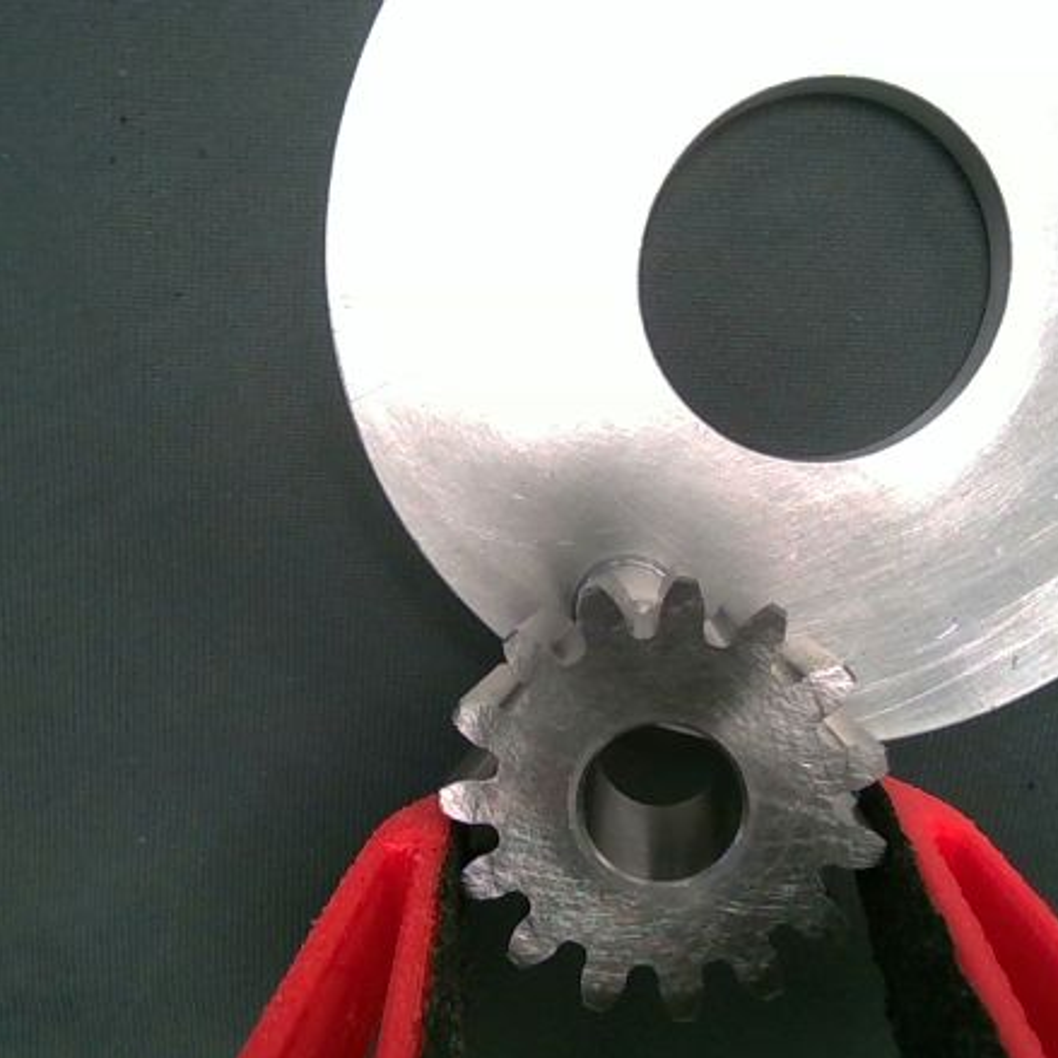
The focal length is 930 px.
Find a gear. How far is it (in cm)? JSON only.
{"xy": [668, 885], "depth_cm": 8.6}
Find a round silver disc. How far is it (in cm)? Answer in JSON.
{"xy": [970, 555], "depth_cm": 13.1}
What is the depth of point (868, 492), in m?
0.130
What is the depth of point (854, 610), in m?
0.134
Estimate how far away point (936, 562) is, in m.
0.132
